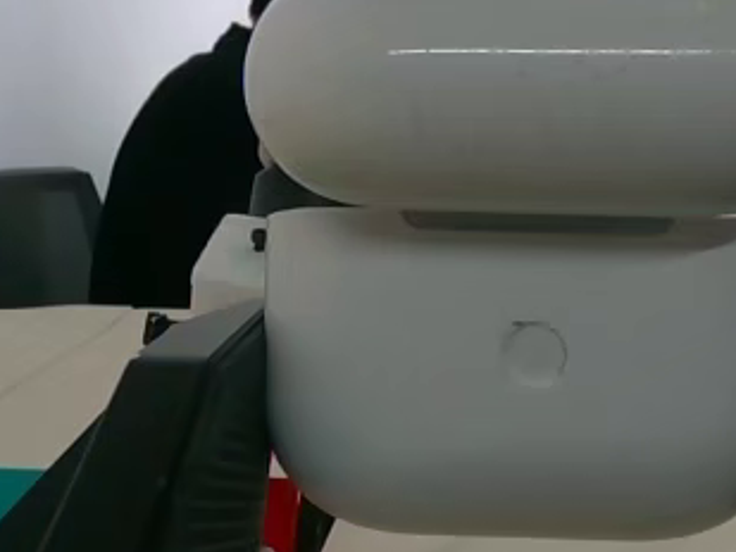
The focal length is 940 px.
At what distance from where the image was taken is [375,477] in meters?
0.09

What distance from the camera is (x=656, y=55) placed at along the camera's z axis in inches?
2.92

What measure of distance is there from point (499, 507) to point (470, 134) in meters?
0.04

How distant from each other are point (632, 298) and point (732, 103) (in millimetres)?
20

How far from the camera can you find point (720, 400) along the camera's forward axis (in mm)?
82

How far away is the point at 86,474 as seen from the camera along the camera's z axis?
70 mm

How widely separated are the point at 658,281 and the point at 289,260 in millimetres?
34

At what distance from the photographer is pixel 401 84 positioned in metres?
0.08

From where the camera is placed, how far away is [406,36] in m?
0.08

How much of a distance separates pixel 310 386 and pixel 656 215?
0.04 meters

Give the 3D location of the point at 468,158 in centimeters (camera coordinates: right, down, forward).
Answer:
(0.8, -1.0, 7.8)

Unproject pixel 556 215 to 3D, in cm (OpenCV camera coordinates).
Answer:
(1.7, -0.6, 8.5)

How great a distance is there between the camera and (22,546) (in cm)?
6.7

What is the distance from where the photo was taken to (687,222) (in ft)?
0.28

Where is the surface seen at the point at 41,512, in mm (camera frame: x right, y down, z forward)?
(-23, 17, 69)

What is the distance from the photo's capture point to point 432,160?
79 mm
